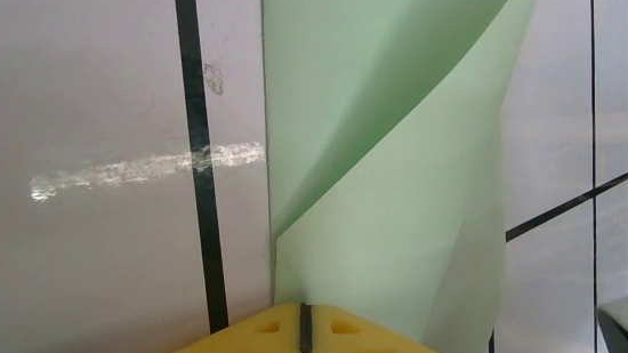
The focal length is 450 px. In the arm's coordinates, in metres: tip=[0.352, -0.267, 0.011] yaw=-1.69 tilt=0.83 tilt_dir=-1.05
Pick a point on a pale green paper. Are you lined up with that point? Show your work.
Pale green paper: pixel (388, 73)
Going straight down, the gripper lands at: (294, 322)
Error right in the picture ≈ 0.028 m
Error up in the picture ≈ 0.057 m
Picture right, in the arm's axes = (cos(yaw), sin(yaw)) = (cos(-1.69), sin(-1.69)) = (-0.119, -0.993)
Picture up, in the arm's axes = (-sin(yaw), cos(yaw)) = (0.993, -0.119)
Move = error right × picture right + error up × picture up = 0.028 × (-0.119, -0.993) + 0.057 × (0.993, -0.119) = (0.053, -0.035) m
New position = tip + move = (0.352, -0.267) + (0.053, -0.035) = (0.405, -0.302) m
Length of the move = √(0.053² + (-0.035)²) = 0.064 m
Lined up (within 0.02 m)? 0.064 ≥ 0.02, so no
